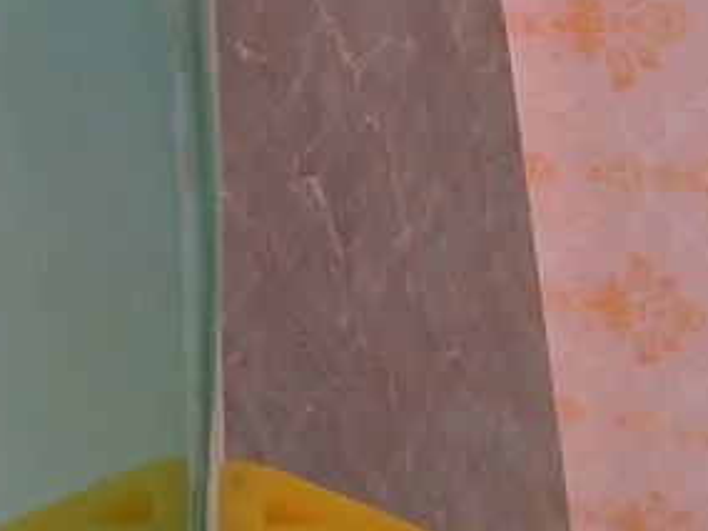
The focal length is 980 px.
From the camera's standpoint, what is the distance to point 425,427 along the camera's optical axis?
14.97 inches

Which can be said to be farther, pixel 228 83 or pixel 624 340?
pixel 624 340

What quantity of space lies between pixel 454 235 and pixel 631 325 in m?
0.148

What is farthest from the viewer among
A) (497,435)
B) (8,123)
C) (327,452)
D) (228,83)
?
(497,435)

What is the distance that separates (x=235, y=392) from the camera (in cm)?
27.3

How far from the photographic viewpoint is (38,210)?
18.0 centimetres

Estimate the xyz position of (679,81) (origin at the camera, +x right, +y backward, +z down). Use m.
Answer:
(0.132, -0.414, -0.077)

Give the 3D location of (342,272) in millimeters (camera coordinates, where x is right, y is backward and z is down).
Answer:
(-4, -316, 2)

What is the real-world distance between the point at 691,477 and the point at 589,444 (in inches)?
1.96

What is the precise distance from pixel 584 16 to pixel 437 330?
0.488 feet

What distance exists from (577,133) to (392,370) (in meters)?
0.160

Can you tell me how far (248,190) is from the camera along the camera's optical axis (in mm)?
266

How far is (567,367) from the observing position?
1.718ft

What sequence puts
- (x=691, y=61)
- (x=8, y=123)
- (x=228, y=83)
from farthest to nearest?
(x=691, y=61) > (x=228, y=83) > (x=8, y=123)

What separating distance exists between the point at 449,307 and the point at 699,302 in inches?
5.59

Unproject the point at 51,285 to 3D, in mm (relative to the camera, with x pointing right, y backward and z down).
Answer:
(-58, -183, 4)

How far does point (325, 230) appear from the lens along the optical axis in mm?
303

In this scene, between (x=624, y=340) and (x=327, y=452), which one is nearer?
(x=327, y=452)

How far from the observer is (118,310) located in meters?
0.189

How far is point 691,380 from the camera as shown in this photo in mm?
493

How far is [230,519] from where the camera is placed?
8.0 cm

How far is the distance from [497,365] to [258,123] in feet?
0.677

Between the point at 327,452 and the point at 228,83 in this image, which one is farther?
the point at 327,452
